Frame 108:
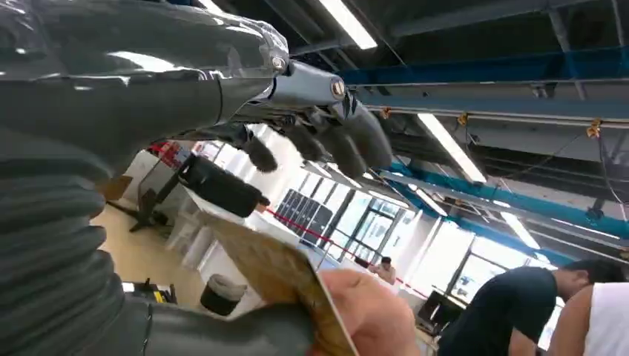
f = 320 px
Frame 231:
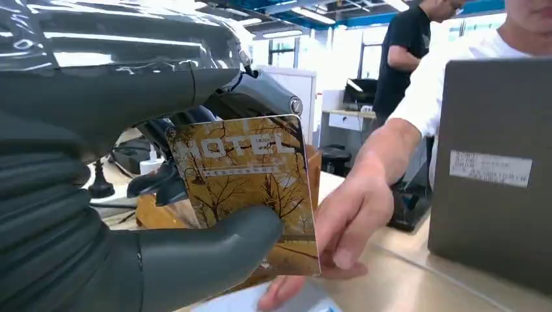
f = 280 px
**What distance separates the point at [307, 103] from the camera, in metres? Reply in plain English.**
Approximately 0.662 metres.

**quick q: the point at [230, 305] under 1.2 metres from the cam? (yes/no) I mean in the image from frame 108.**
yes

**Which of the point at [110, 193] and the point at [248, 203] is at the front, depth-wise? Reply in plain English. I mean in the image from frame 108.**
Going with the point at [248, 203].

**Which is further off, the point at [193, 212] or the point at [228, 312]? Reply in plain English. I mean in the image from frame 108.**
That's the point at [193, 212].

